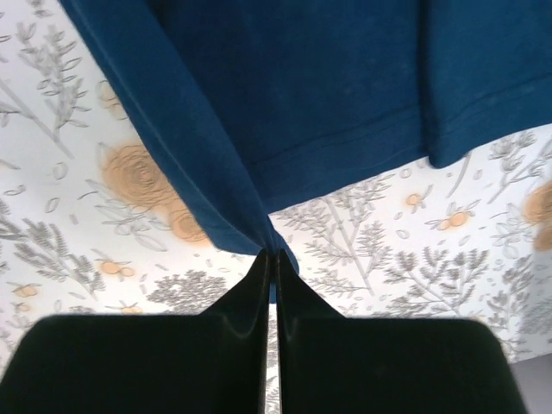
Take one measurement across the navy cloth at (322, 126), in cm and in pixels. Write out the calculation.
True size ≈ 20.7 cm
Edges: (134, 126), (533, 126)
Size in the image = 533 − 134 = 399 px
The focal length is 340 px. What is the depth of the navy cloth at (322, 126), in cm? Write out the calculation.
Distance = focal length × true size ÷ size in the image = 340 × 20.7 ÷ 399 = 17.6 cm
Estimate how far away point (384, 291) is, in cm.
27.1
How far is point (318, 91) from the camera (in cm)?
16.5
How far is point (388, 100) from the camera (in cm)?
17.1
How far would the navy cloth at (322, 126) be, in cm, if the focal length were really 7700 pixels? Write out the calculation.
Distance = focal length × true size ÷ size in the image = 7700 × 20.7 ÷ 399 = 399.5 cm
